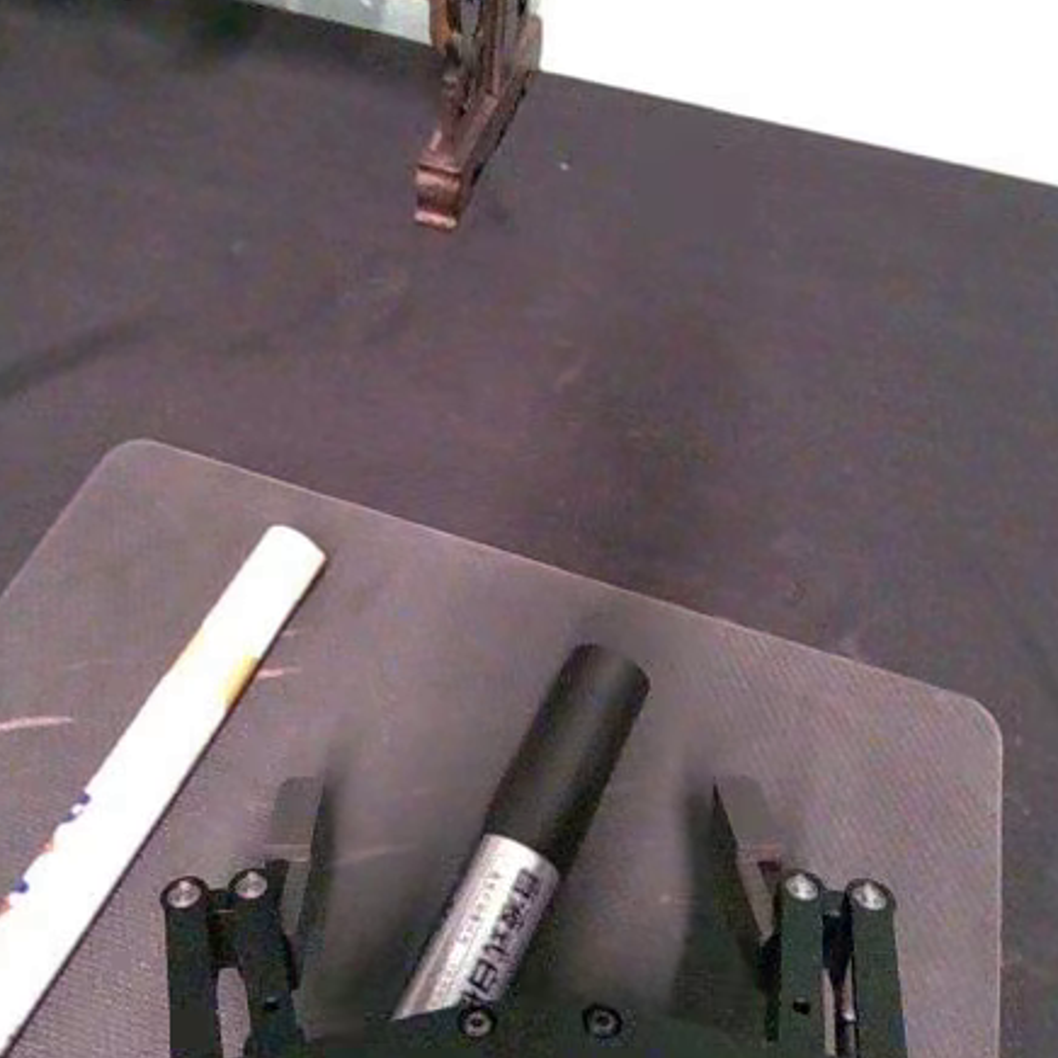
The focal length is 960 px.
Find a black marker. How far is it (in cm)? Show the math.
Location: (554, 785)
Edges: (486, 826), (568, 867)
Size in the image = √((568 - 486)² + (867 - 826)²) = 92 px
Actual size ≈ 1.7 cm
Distance from the camera = focal length · actual size / size in the image = 960 · 1.7 / 92 = 17.7 cm
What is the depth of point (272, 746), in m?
0.207
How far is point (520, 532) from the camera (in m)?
0.240
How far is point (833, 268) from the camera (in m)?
0.298
